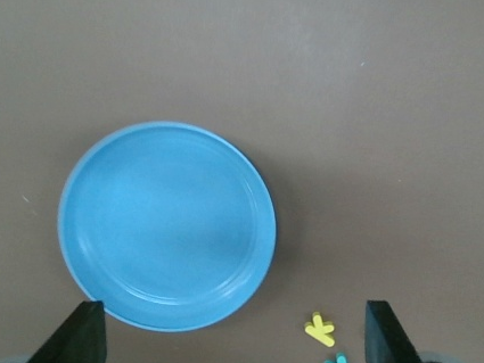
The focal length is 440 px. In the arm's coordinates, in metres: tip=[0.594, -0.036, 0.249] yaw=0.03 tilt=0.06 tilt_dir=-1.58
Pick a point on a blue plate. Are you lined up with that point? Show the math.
Blue plate: at (169, 224)
Spot straight below the gripper: (253, 173)
Offset right in the picture ≈ -0.083 m
Offset up in the picture ≈ -0.053 m
Picture right, in the arm's axes = (cos(yaw), sin(yaw)) = (cos(0.03), sin(0.03)) = (1.000, 0.030)
Picture up, in the arm's axes = (-sin(yaw), cos(yaw)) = (-0.030, 1.000)
Move = offset right × picture right + offset up × picture up = -0.083 × (1.000, 0.030) + (-0.053) × (-0.030, 1.000) = (-0.081, -0.055) m
New position = tip + move = (0.594, -0.036) + (-0.081, -0.055) = (0.513, -0.091) m
Distance to move = √((-0.081)² + (-0.055)²) = 0.098 m
Lined up (within 0.02 m)? 0.098 ≥ 0.02, so no
